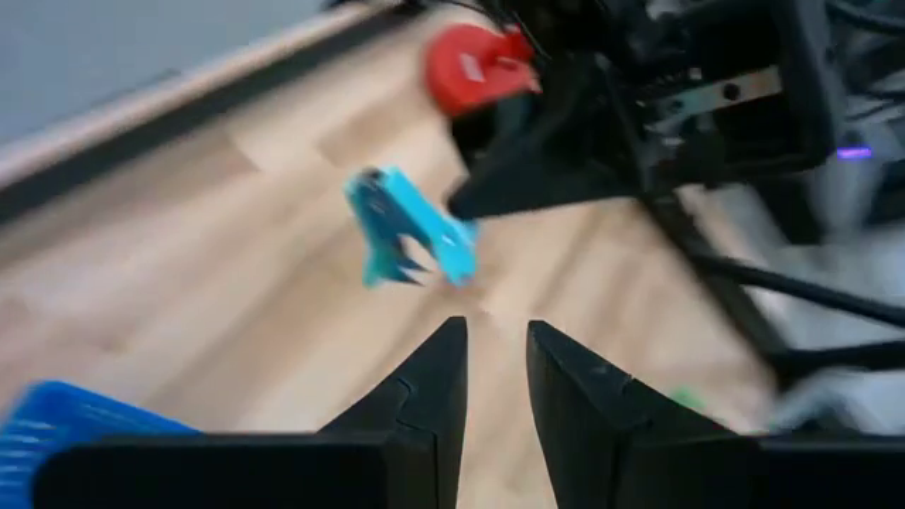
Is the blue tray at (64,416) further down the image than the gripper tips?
Yes.
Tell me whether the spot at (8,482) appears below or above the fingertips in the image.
The spot at (8,482) appears below the fingertips in the image.
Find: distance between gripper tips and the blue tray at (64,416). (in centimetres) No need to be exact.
25 cm, roughly.
